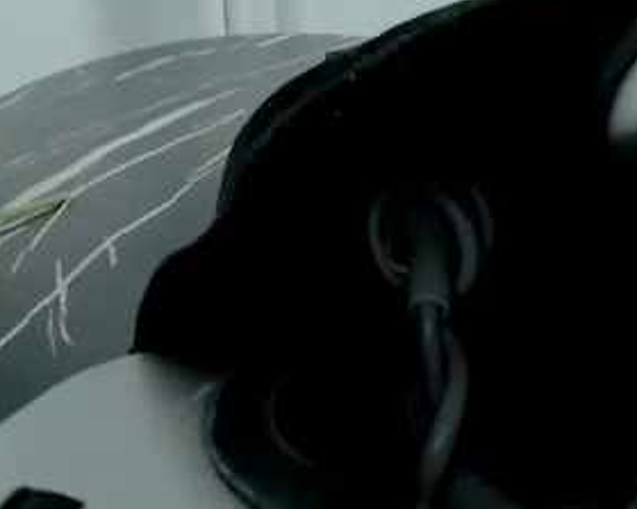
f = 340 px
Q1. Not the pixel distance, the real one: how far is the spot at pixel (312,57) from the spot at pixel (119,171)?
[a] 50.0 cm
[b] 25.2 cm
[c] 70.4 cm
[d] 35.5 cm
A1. [b]

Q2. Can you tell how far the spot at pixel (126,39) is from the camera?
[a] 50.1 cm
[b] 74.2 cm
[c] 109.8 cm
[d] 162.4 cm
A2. [b]

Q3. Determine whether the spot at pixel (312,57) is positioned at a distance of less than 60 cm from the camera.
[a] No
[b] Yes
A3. [b]

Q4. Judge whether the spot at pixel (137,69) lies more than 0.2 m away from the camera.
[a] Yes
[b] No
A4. [a]

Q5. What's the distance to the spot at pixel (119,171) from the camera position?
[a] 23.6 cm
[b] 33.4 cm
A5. [a]

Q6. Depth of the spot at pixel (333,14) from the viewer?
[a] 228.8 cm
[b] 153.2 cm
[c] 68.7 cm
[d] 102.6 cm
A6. [c]

